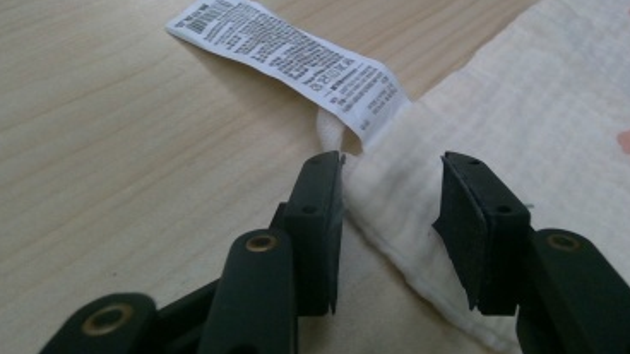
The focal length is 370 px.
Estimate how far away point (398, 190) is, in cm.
12.0
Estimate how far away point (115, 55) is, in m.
0.13
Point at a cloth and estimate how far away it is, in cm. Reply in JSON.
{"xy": [579, 103], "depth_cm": 15.0}
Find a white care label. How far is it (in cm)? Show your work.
Location: (226, 23)
Edge pixels: (195, 2), (393, 115)
Size in pixels = sqrt((393 - 195)^2 + (115 - 2)^2) = 228 px
Real size ≈ 8.9 cm
Distance from the camera = focal length * real size / size in pixels = 370 * 8.9 / 228 = 14.4 cm
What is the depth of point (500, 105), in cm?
14.3
